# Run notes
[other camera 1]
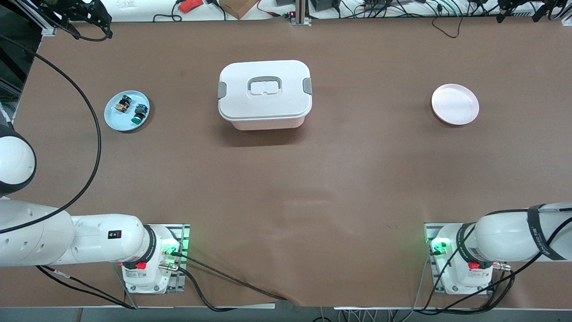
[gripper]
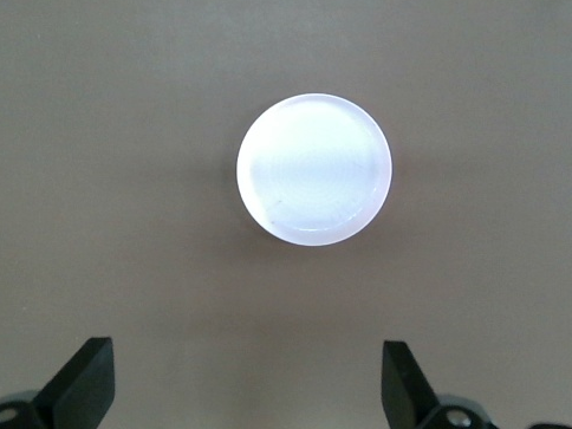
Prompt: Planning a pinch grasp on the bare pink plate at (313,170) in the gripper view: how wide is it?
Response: 187 millimetres.

